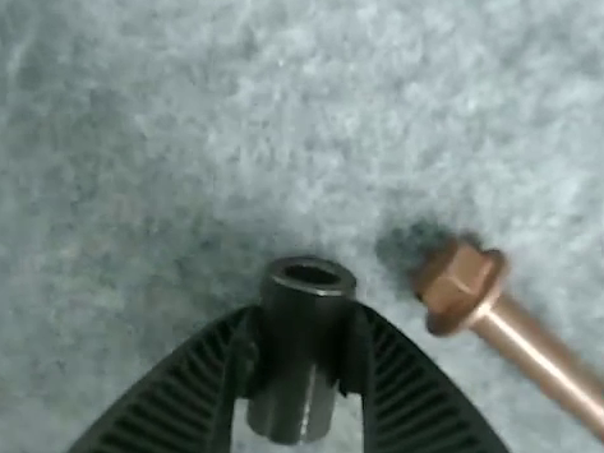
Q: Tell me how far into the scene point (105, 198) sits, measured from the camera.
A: 12.7 cm
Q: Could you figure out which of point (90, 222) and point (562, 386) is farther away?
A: point (90, 222)
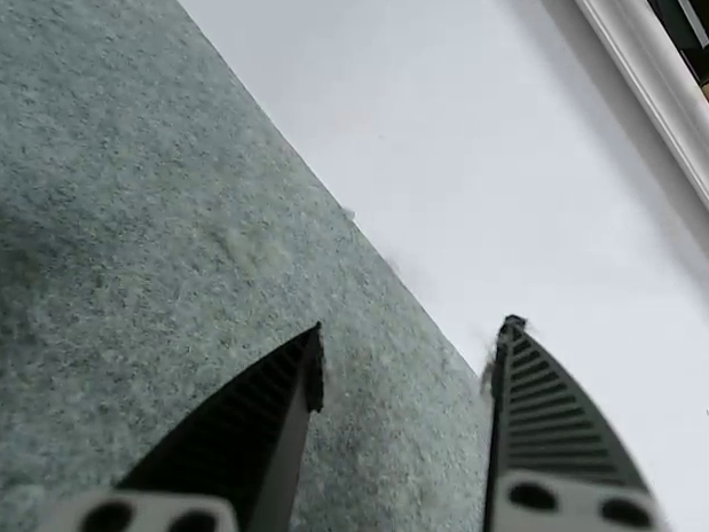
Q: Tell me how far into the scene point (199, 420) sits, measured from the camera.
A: 9.7 cm
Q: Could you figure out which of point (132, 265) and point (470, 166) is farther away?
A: point (470, 166)
